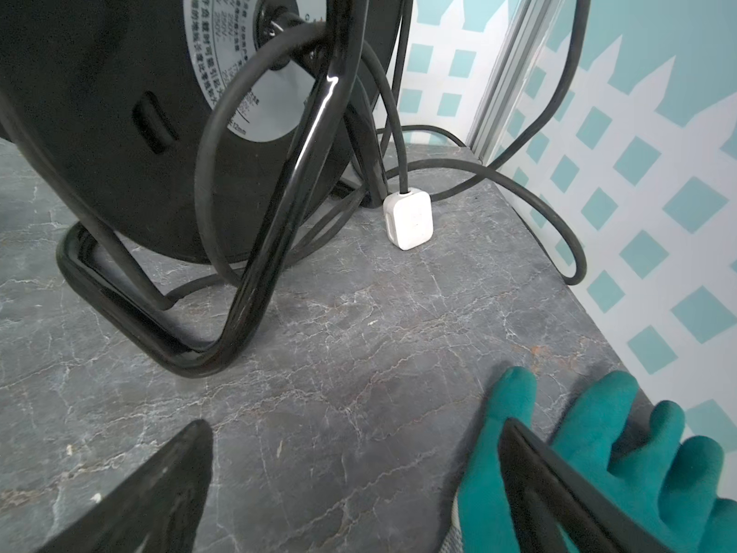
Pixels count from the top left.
Now find how far the surface at 708,33 is from the surface at 403,497.
A. 14.7 in B. 8.2 in
A. 14.7 in
How far is the surface at 268,291 from me, looking through this camera?
A. 2.2 in B. 11.0 in C. 6.4 in D. 3.7 in
C. 6.4 in
Depth to the surface at 708,33, please.
A. 4.5 in B. 9.4 in
B. 9.4 in
What is the distance between the camera and the surface at 578,389?
A. 9.0 in B. 16.9 in
A. 9.0 in
Range to the surface at 626,235?
A. 6.8 in B. 11.9 in C. 20.9 in D. 3.8 in
B. 11.9 in
Checking: how far is the surface at 578,389 from the surface at 626,235?
A. 28.0 in B. 17.1 in C. 10.5 in D. 6.4 in
D. 6.4 in
Need the closer of the surface at 464,155 and the surface at 88,208 to the camera.
A. the surface at 464,155 B. the surface at 88,208
B. the surface at 88,208
From the camera, how far is the surface at 403,497?
A. 6.7 in B. 3.8 in
A. 6.7 in
